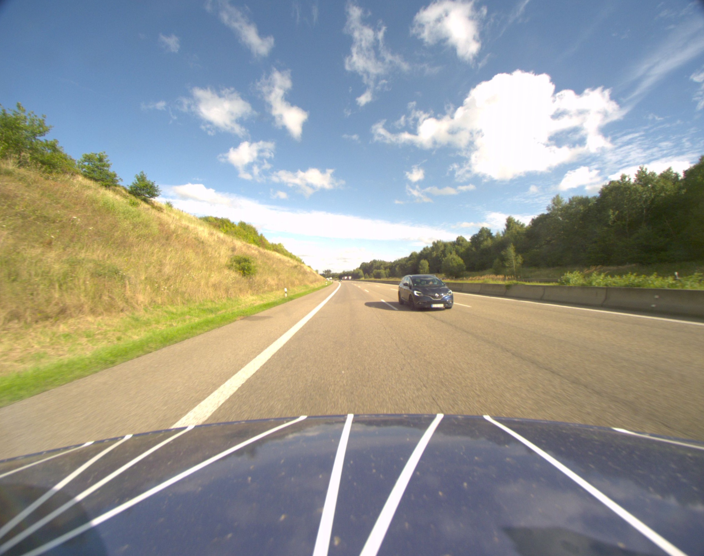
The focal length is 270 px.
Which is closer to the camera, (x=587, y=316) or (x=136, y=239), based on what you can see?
(x=587, y=316)

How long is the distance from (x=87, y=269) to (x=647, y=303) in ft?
68.7

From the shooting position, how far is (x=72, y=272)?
29.5 ft

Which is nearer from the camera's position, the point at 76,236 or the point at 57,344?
the point at 57,344

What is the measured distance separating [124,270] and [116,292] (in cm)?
436

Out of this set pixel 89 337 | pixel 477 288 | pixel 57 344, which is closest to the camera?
pixel 57 344

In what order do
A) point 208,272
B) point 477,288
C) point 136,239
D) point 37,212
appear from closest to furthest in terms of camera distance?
point 37,212, point 136,239, point 208,272, point 477,288

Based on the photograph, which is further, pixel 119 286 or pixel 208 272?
pixel 208 272

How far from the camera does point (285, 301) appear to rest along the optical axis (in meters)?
19.5

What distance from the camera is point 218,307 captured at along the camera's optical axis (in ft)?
52.5

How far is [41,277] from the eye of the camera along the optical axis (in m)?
7.91

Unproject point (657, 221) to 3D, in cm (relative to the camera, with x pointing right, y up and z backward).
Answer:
(5037, 933, -4421)

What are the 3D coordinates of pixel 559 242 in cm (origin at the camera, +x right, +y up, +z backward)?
(4605, 779, -5950)

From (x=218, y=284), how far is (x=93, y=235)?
687cm

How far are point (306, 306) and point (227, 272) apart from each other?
1159cm

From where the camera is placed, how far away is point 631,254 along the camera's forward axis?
133 ft

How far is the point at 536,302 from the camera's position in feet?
48.0

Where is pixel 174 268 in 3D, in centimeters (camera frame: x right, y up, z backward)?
(-1014, 52, -1507)

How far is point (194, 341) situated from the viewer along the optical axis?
305 inches

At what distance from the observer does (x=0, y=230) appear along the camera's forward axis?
958cm

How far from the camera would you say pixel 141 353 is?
20.4 ft

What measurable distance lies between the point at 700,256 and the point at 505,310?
44.0 meters

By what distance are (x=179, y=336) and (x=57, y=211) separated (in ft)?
43.0
